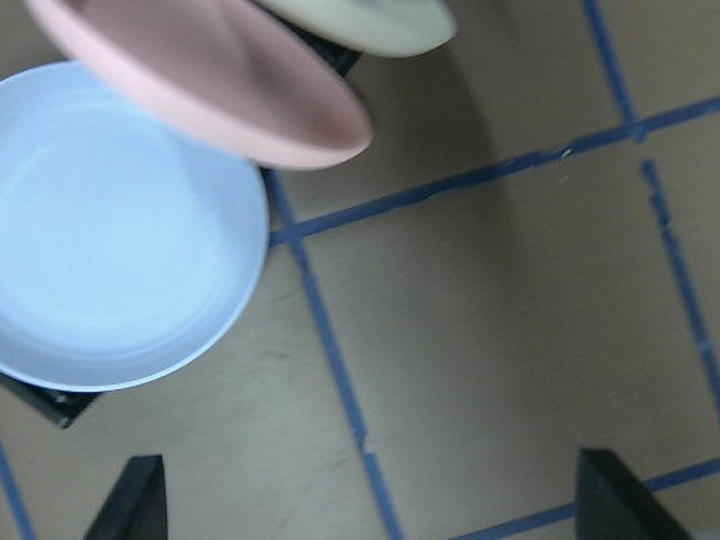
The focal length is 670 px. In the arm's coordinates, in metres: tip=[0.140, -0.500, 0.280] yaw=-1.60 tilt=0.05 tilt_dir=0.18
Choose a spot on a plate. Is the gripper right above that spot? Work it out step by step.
Plate: pixel (87, 243)
Going straight down, the gripper lands at: (337, 291)
Error right in the image ≈ -0.160 m
Error up in the image ≈ 0.034 m
Image right, in the arm's axes = (cos(yaw), sin(yaw)) = (cos(-1.60), sin(-1.60)) = (-0.029, -1.000)
Image up, in the arm's axes = (-sin(yaw), cos(yaw)) = (1.000, -0.029)
Move = error right × image right + error up × image up = -0.160 × (-0.029, -1.000) + 0.034 × (1.000, -0.029) = (0.039, 0.159) m
New position = tip + move = (0.140, -0.500) + (0.039, 0.159) = (0.179, -0.341) m
Distance to move = √(0.039² + 0.159²) = 0.164 m
Lined up (within 0.02 m)? 0.164 ≥ 0.02, so no
